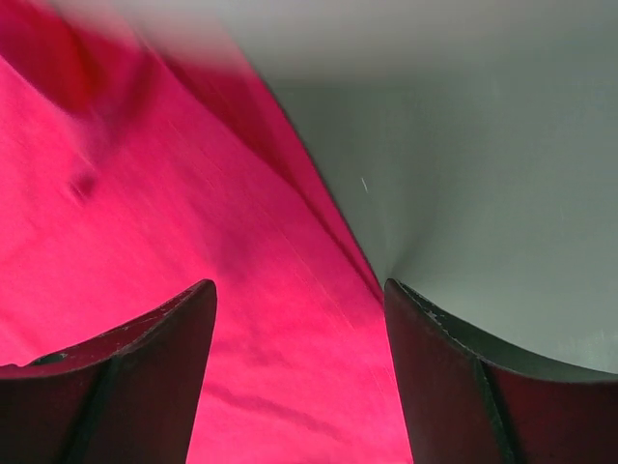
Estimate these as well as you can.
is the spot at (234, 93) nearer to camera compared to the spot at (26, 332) Yes
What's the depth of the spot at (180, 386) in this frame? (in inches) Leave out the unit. 4.1
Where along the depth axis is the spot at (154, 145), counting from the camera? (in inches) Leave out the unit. 5.4
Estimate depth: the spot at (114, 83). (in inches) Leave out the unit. 5.1
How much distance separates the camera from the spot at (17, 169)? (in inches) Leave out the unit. 6.1
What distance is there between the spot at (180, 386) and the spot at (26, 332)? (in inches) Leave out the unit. 6.5
